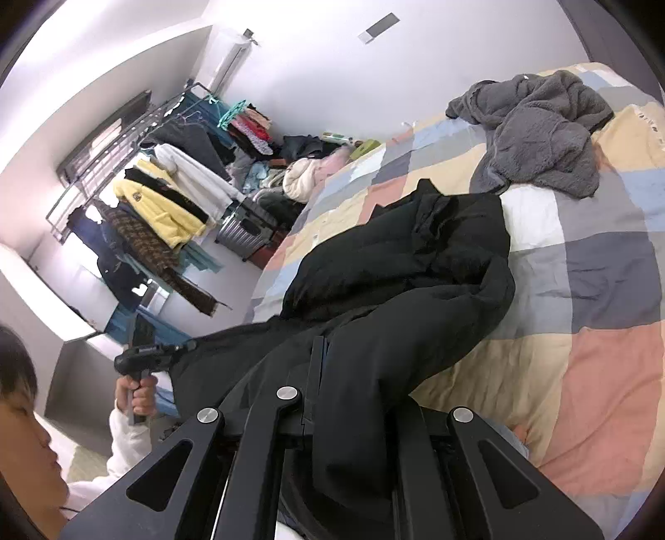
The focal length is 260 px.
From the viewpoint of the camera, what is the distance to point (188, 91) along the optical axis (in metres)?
1.581

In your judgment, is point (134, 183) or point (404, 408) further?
point (134, 183)

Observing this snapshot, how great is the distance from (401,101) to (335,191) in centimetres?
106.9

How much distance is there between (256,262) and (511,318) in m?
2.299

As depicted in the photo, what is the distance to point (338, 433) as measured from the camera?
68mm

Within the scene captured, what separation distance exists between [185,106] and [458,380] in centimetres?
253.2

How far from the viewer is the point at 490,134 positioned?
0.500m

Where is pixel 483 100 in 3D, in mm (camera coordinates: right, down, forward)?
(417, -478, 473)

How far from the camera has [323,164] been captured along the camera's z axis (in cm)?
182.5

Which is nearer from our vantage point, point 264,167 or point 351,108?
point 351,108

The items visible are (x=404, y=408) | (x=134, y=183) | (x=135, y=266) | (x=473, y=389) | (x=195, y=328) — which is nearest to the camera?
(x=404, y=408)

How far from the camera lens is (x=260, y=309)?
945 millimetres

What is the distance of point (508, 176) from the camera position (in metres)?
0.380

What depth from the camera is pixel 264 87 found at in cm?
166.6

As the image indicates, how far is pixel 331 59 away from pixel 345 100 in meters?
0.364

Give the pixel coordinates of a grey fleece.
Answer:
[536, 133]

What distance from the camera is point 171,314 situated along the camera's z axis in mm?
1887

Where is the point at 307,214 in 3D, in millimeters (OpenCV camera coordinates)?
(-110, -303, 1212)
